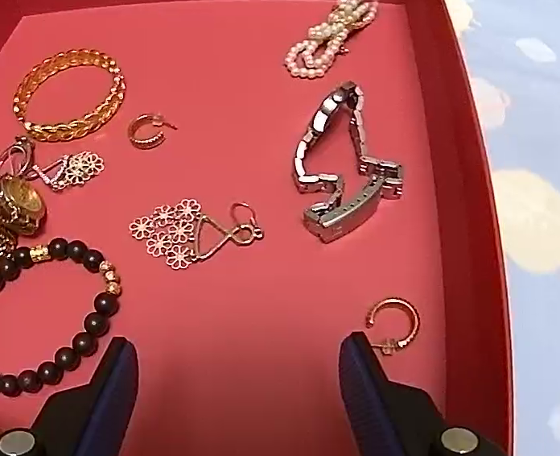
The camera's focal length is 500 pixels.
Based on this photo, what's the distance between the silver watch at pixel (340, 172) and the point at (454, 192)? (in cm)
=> roughly 4.9 centimeters
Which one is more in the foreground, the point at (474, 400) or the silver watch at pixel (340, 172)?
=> Closer: the point at (474, 400)
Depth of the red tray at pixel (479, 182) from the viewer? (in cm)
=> Maybe 13.4 centimeters.
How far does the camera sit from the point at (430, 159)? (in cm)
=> The point at (430, 159) sits about 19.4 centimeters away.
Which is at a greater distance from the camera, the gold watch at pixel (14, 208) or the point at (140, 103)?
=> I'd go with the point at (140, 103).
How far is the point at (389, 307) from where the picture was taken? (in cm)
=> It's about 16.1 centimeters away.
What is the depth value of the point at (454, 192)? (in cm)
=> That's 16.1 centimeters.
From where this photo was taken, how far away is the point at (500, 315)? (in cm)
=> 11.1 centimeters or so.
